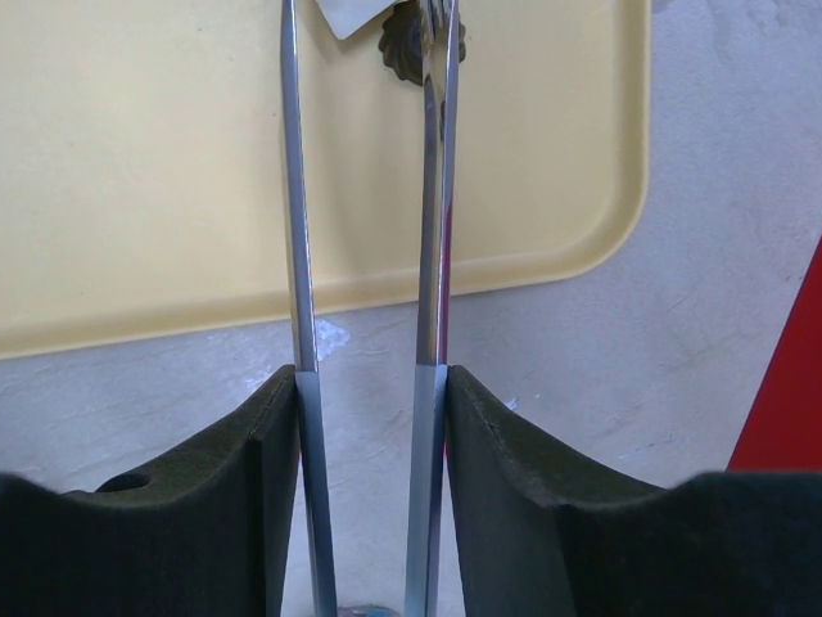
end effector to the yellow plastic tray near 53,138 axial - 89 millimetres.
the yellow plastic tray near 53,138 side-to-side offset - Left 113 millimetres.
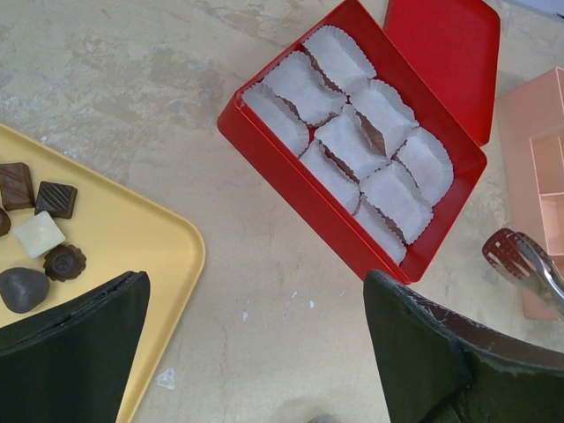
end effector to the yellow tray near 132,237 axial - 122 millimetres.
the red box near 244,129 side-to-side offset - Left 19 millimetres.
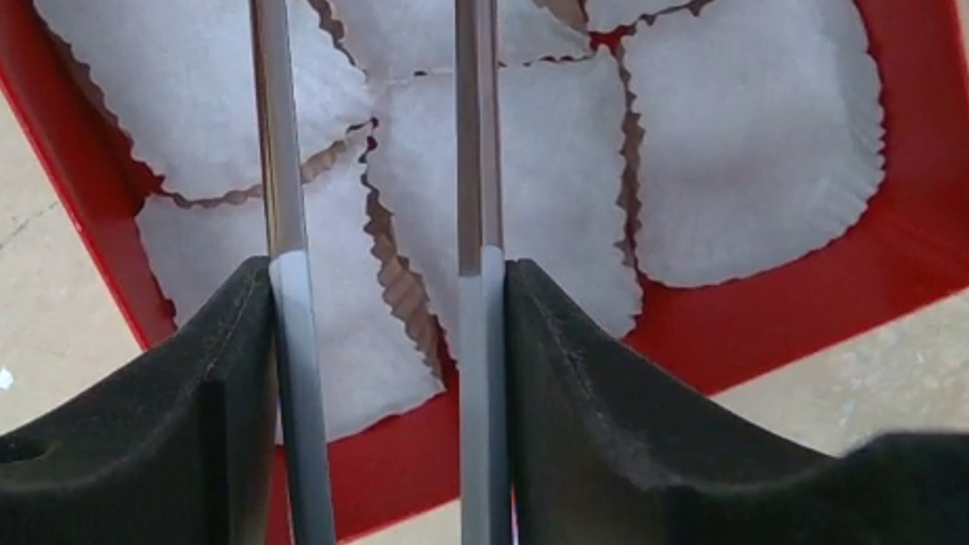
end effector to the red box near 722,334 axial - 38 millimetres.
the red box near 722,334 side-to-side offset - Right 87 millimetres.
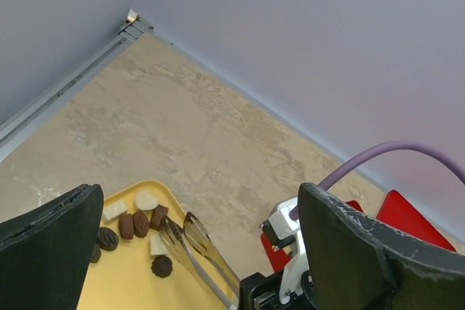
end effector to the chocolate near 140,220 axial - 159 millimetres.
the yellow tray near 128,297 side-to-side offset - Left 104 millimetres.
